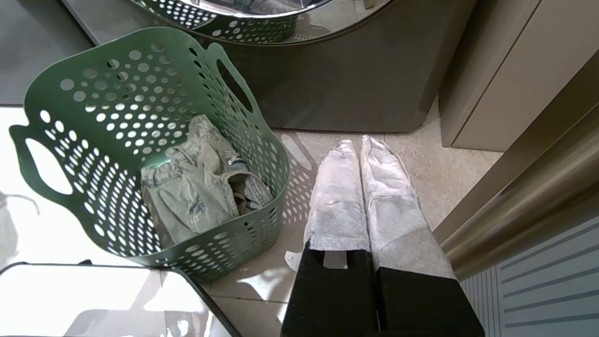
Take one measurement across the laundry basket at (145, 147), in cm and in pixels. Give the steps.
Physical size ≈ 43.5 cm
Edges: (88, 50), (220, 276)
Size in pixels = √((220 - 88)² + (276 - 50)²) = 262 px
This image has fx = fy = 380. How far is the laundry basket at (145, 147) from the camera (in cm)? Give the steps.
Depth = focal length · physical size / size in pixels = 380 · 43.5 / 262 = 63.1 cm
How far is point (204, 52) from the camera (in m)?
0.63
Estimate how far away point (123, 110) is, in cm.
72.0
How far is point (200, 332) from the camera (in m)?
0.48
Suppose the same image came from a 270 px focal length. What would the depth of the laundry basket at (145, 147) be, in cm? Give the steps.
Depth = focal length · physical size / size in pixels = 270 · 43.5 / 262 = 44.8 cm
